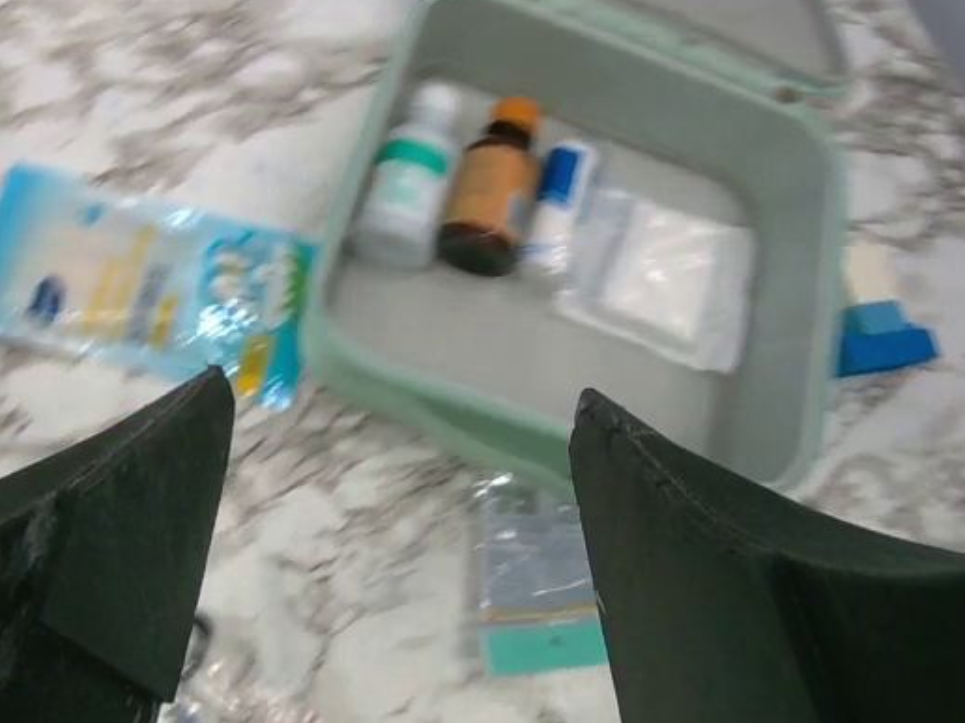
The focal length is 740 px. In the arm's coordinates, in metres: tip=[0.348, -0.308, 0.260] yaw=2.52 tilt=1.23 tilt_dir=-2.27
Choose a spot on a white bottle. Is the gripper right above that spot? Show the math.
White bottle: at (393, 232)
Where the gripper would land: (310, 511)
Gap right in the picture: about 0.032 m
Gap up in the picture: about 0.134 m
Picture right, in the arm's axes = (cos(yaw), sin(yaw)) = (cos(2.52), sin(2.52)) = (-0.813, 0.582)
Picture up, in the arm's axes = (-sin(yaw), cos(yaw)) = (-0.582, -0.813)
Move = gap right * picture right + gap up * picture up = 0.032 * (-0.813, 0.582) + 0.134 * (-0.582, -0.813) = (-0.104, -0.090) m
Target = tip + move = (0.348, -0.308) + (-0.104, -0.090) = (0.244, -0.398) m
Distance to move = sqrt((-0.104)^2 + (-0.090)^2) = 0.138 m
Lined up (within 0.02 m)? 0.138 >= 0.02, so no
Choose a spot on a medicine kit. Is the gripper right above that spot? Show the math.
Medicine kit: at (668, 43)
Where the gripper would land: (310, 511)
Gap right in the picture: about 0.177 m
Gap up in the picture: about 0.245 m
Picture right, in the arm's axes = (cos(yaw), sin(yaw)) = (cos(2.52), sin(2.52)) = (-0.813, 0.582)
Picture up, in the arm's axes = (-sin(yaw), cos(yaw)) = (-0.582, -0.813)
Move = gap right * picture right + gap up * picture up = 0.177 * (-0.813, 0.582) + 0.245 * (-0.582, -0.813) = (-0.286, -0.096) m
Target = tip + move = (0.348, -0.308) + (-0.286, -0.096) = (0.062, -0.404) m
Distance to move = sqrt((-0.286)^2 + (-0.096)^2) = 0.302 m
Lined up (within 0.02 m)? 0.302 >= 0.02, so no
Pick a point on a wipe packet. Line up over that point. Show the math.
Wipe packet: at (137, 283)
Where the gripper would land: (310, 511)
Gap right in the picture: about -0.096 m
Gap up in the picture: about 0.116 m
Picture right, in the arm's axes = (cos(yaw), sin(yaw)) = (cos(2.52), sin(2.52)) = (-0.813, 0.582)
Picture up, in the arm's axes = (-sin(yaw), cos(yaw)) = (-0.582, -0.813)
Move = gap right * picture right + gap up * picture up = -0.096 * (-0.813, 0.582) + 0.116 * (-0.582, -0.813) = (0.011, -0.150) m
Target = tip + move = (0.348, -0.308) + (0.011, -0.150) = (0.359, -0.458) m
Distance to move = sqrt(0.011^2 + (-0.150)^2) = 0.150 m
Already lined up (within 0.02 m)? 0.150 >= 0.02, so no
